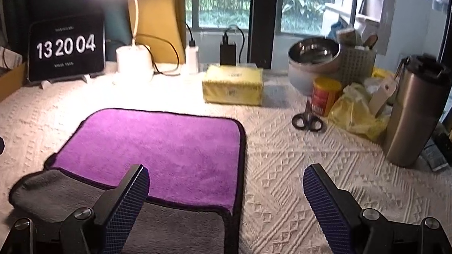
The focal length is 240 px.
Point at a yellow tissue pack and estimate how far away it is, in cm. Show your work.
Location: (236, 85)
Opposite edges: (202, 83), (263, 87)
Apparent span = √((263 - 202)² + (87 - 83)²) = 61 px
True span ≈ 11.8 cm
Distance from the camera = focal length × true span / apparent span = 240 × 11.8 / 61 = 46.4 cm
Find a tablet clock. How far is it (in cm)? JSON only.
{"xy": [66, 47], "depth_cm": 53.4}
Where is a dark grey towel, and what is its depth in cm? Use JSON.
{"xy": [168, 238], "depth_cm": 20.3}
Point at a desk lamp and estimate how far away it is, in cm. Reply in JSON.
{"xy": [134, 59], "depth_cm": 55.6}
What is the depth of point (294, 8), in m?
2.114
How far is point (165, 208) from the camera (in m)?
0.243
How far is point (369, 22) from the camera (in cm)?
183.4
